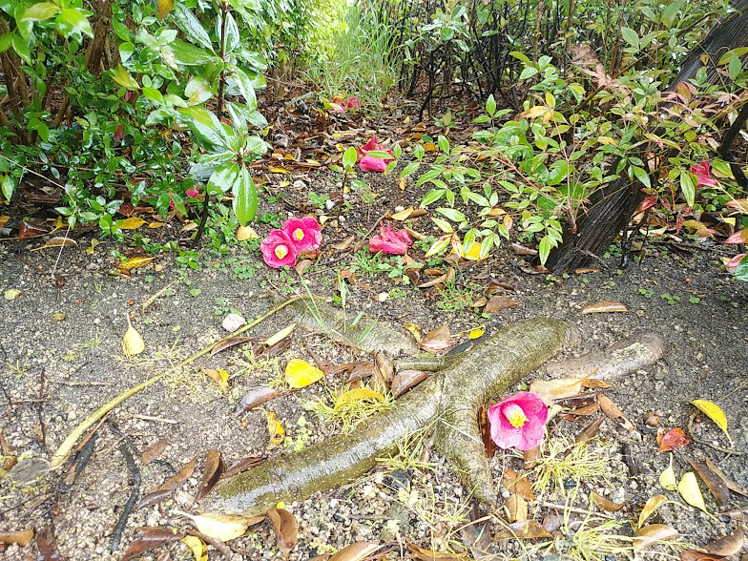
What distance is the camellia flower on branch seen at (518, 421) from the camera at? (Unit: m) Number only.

0.661

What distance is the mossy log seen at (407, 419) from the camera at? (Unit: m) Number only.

0.697

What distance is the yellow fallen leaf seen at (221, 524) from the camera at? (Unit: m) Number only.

0.603

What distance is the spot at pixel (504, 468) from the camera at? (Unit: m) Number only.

0.666

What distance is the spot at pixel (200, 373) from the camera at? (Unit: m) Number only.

0.751

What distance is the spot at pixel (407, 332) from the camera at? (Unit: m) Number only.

0.827

